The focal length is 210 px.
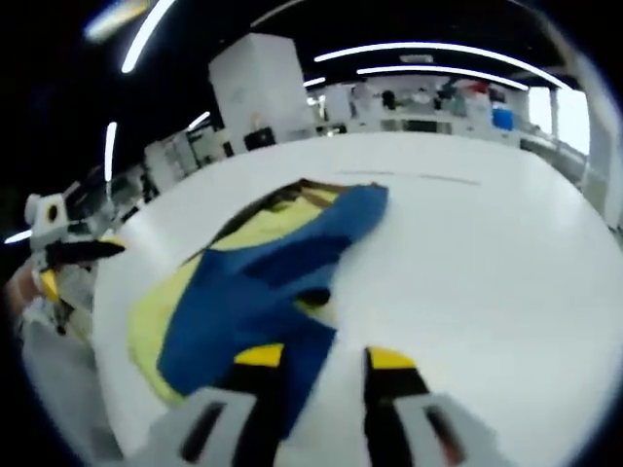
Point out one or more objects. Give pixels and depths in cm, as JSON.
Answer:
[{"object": "table", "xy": [488, 253], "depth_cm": 15.3}, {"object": "garment", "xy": [263, 272], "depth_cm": 15.5}]

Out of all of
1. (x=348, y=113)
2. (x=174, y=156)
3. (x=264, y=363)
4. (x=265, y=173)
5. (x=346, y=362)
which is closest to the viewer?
(x=264, y=363)

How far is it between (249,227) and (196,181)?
96.6 centimetres

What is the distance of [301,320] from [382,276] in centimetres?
8.0

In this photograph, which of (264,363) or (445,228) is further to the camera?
(445,228)

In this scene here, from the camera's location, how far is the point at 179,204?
60.7 centimetres

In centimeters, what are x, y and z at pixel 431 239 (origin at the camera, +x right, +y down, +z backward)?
(11.5, -1.1, -18.8)

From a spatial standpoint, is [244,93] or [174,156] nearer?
[244,93]

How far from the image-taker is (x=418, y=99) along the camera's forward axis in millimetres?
4011

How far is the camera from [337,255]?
0.193m

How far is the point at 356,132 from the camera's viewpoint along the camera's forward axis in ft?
6.579

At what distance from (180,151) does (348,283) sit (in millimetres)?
6077

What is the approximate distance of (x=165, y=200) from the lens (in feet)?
2.707

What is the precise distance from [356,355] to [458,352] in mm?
70

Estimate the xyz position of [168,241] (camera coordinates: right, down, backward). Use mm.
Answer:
(-326, -19, -351)

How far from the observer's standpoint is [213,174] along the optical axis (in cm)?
90.0

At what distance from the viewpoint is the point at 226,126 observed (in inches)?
99.79

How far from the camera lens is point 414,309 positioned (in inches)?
5.31
